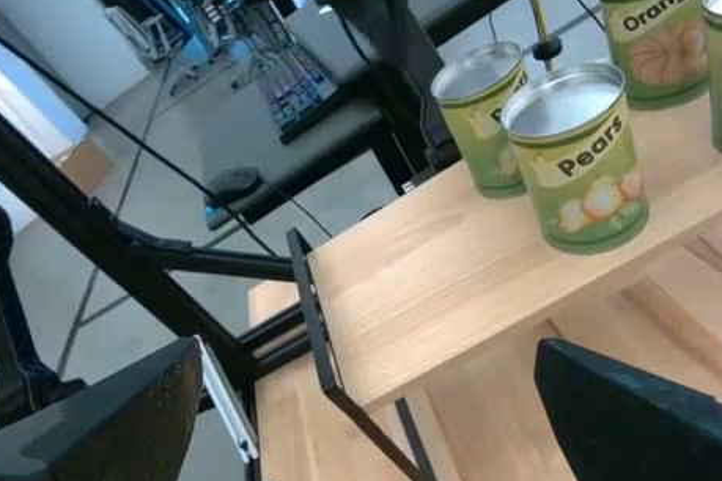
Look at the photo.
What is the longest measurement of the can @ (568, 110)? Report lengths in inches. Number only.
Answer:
4.5
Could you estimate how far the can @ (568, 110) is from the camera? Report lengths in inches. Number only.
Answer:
11.2
